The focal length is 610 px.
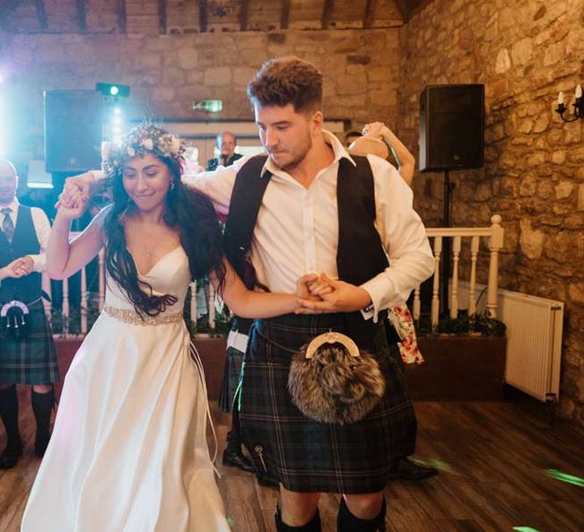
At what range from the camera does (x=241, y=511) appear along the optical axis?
2.67 m

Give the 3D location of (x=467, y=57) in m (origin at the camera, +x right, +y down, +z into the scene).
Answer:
(1.67, -1.98, 5.83)

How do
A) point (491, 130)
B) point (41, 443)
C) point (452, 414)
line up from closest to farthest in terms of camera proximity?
point (41, 443)
point (452, 414)
point (491, 130)

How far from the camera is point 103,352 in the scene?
5.91 ft

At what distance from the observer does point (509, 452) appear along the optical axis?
3.43m

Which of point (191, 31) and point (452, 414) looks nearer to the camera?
point (452, 414)

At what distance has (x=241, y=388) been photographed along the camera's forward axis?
183 cm

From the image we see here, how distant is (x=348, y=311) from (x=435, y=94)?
13.4ft

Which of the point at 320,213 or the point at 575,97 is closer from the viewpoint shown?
the point at 320,213

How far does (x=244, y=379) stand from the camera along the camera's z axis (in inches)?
71.8

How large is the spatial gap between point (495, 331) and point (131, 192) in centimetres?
334

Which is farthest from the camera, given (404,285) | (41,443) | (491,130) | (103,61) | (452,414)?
(103,61)

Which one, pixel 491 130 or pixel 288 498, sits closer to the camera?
pixel 288 498

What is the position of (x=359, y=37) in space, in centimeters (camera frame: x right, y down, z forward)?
(85, -290, 780)

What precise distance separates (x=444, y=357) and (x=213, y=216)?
294 centimetres

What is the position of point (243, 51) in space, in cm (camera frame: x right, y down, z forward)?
(-62, -272, 779)

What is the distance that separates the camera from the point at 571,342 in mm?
3914

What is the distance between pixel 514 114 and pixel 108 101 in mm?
4608

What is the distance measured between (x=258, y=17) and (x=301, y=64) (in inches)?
258

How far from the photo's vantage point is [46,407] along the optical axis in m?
3.27

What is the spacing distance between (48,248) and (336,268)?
906 mm

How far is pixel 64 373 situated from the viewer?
438 centimetres

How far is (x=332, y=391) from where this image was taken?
1614 mm
